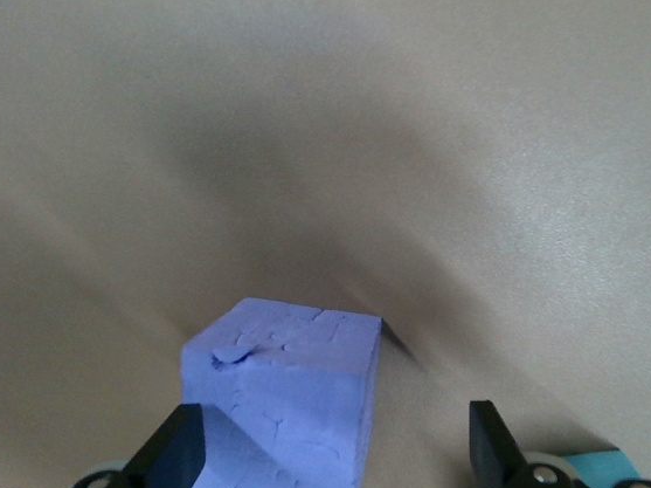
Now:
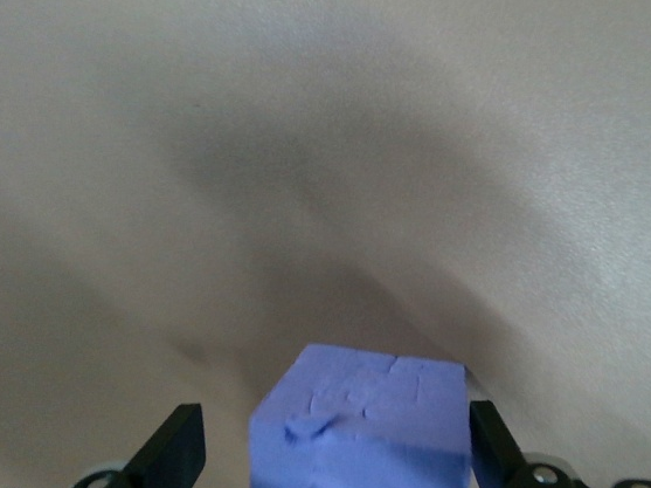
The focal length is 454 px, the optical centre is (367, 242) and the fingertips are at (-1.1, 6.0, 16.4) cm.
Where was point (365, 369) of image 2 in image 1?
[292, 317]
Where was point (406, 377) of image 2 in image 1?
[327, 324]
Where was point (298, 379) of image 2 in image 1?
[230, 322]
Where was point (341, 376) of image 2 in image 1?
[270, 321]
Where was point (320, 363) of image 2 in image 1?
[253, 311]
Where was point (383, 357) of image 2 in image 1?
[311, 309]
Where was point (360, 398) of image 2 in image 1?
[282, 337]
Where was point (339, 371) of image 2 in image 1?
[269, 317]
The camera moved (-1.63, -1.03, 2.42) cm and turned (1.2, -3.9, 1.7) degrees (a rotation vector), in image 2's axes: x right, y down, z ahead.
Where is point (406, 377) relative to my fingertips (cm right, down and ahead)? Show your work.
Match in image 1: (327, 324)
Lens distortion: small
With the camera's turn undone = (327, 324) rotated by (-1.2, 3.9, -1.7) degrees = (360, 334)
Parallax in x = 360 - 406 = -46 px
Pixels from centre = 360 - 367 = -7 px
Depth = (focal length * move right - pixels from centre * move ahead) / parallax = (454 * (-1.63) - (-7) * 2.42) / (-46) = (-740.02 - (-16.94)) / (-46) = -723.08 / (-46) = 15.7 cm
Right of the camera = (x - centre x) * depth / focal length = (406 - 367) * 15.7 / 454 = 1.3 cm
Down from the camera = (y - centre y) * depth / focal length = (377 - 242) * 15.7 / 454 = 4.7 cm
Offset = (right, down, depth) - fingertips = (1.3, 4.7, 15.7) - (-1.1, 6.0, 16.4) = (2.4, -1.3, -0.7) cm
Would closing now pinch that exact spot? maybe
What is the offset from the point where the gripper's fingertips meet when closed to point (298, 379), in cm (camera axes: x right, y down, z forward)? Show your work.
Match in image 1: (230, 322)
Lens distortion: small
With the camera's turn undone = (230, 322) rotated by (-1.2, 3.9, -1.7) degrees = (265, 334)
Parallax in y = 334 - 379 = -45 px
Pixels from centre = 334 - 242 = 92 px
Depth = (focal length * move down - pixels from centre * move ahead) / parallax = (454 * (-1.03) - 92 * 2.42) / (-45) = (-467.62 - 222.64) / (-45) = -690.26 / (-45) = 15.3 cm
Right of the camera = (x - centre x) * depth / focal length = (298 - 367) * 15.3 / 454 = -2.3 cm
Down from the camera = (y - centre y) * depth / focal length = (379 - 242) * 15.3 / 454 = 4.6 cm
Offset = (right, down, depth) - fingertips = (-2.3, 4.6, 15.3) - (-1.1, 6.0, 16.4) = (-1.2, -1.4, -1.1) cm
Would closing now pinch that exact spot? maybe
